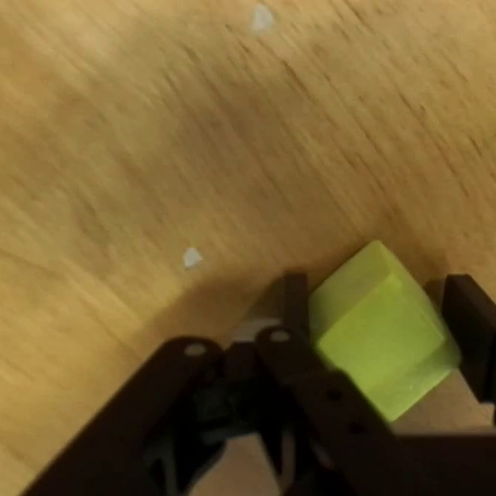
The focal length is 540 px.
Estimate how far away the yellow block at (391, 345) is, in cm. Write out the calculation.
True span ≈ 4.3 cm
Endpoints: (331, 274), (429, 390)
Span in the image = √((429 - 331)² + (390 - 274)²) = 152 px
Distance = focal length × true span / span in the image = 540 × 4.3 / 152 = 15.3 cm
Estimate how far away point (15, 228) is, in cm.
16.1
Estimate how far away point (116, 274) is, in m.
0.166
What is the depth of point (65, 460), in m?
0.086
